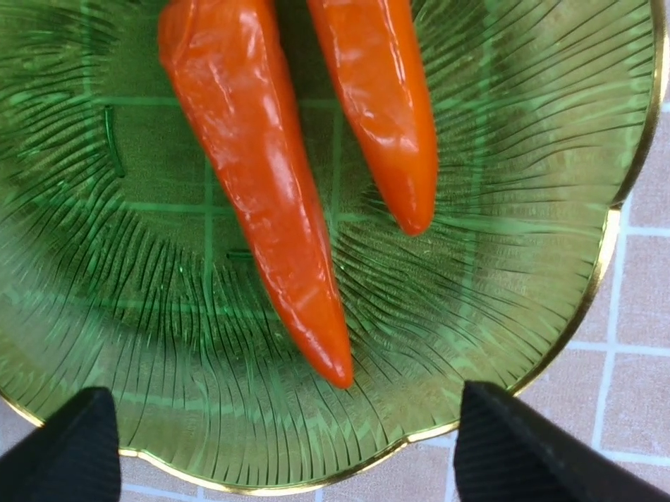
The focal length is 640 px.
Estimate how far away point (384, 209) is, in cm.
23.1
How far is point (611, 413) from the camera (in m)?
0.23
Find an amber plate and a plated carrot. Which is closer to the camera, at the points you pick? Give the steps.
Amber plate: at (66, 231), depth ≈ 25.5 cm
Plated carrot: at (364, 27), depth ≈ 18.4 cm
Depths: 18.4 < 25.5
Closer to the camera: plated carrot
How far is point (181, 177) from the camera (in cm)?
24.5
